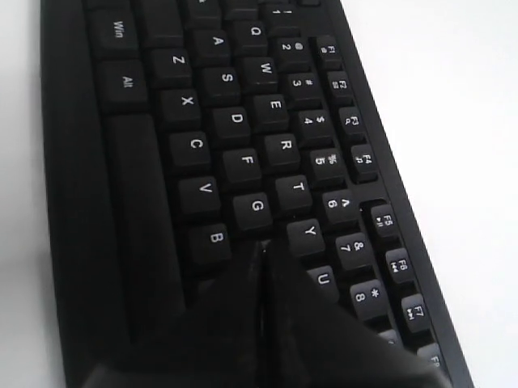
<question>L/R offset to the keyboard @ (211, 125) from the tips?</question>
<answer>Relative to the jaws, the side-to-side position of the keyboard is 2.0 cm left.</answer>
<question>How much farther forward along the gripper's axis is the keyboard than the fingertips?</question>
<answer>Along where the gripper points, the separation between its tips and the keyboard is 5.9 cm.</answer>
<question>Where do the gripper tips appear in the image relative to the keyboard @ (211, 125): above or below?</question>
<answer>The gripper tips appear below the keyboard @ (211, 125) in the image.</answer>
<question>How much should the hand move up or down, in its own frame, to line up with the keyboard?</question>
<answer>In the tool frame, the up-or-down offset from the tool line to the keyboard is 3.7 cm up.</answer>
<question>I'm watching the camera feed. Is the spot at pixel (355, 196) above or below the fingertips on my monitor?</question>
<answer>In the photo, the spot at pixel (355, 196) is above the fingertips.</answer>
